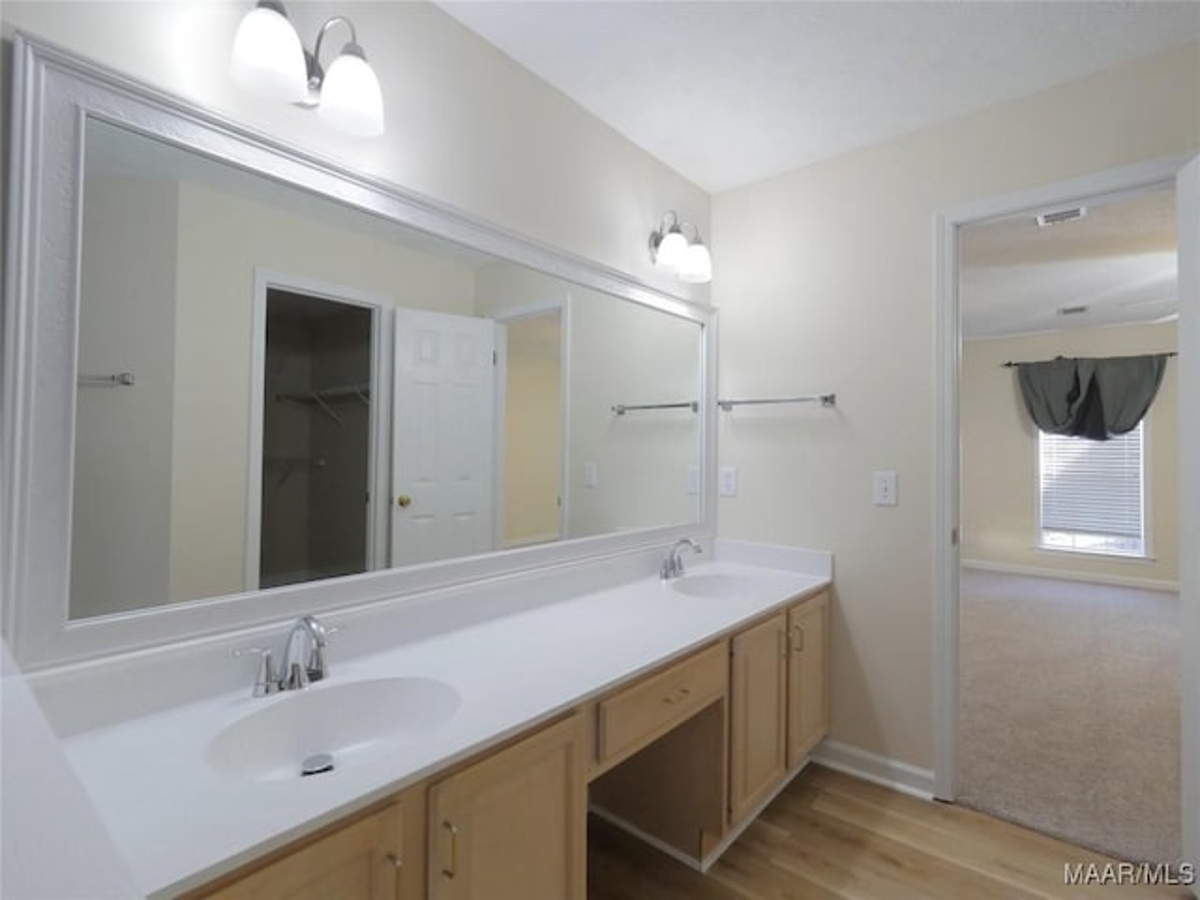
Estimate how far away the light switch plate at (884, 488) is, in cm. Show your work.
Endpoints: (884, 470), (884, 506)
Physical span ≈ 14.0 cm
Span in the image = 506 - 470 = 36 px
Focal length ≈ 570 px
Distance from the camera = focal length * physical span / span in the image = 570 * 14.0 / 36 = 221.7 cm
